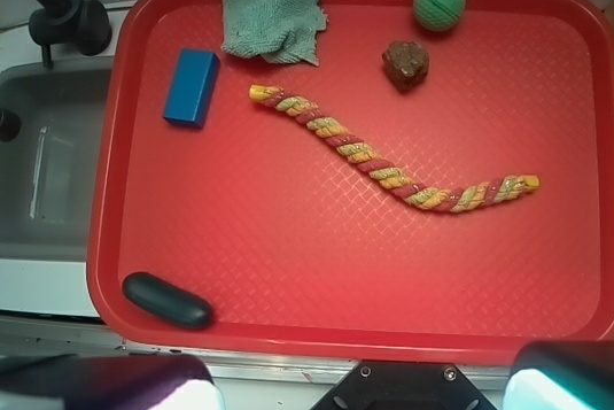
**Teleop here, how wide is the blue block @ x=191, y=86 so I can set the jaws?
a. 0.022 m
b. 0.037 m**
b

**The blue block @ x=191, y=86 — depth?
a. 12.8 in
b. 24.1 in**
a

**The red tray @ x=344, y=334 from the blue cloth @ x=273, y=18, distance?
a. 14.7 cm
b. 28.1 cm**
b

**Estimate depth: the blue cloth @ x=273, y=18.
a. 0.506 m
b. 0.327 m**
b

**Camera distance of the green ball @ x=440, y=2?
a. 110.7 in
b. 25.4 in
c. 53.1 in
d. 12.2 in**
d

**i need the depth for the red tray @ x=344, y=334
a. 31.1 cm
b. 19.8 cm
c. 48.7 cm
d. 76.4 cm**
a

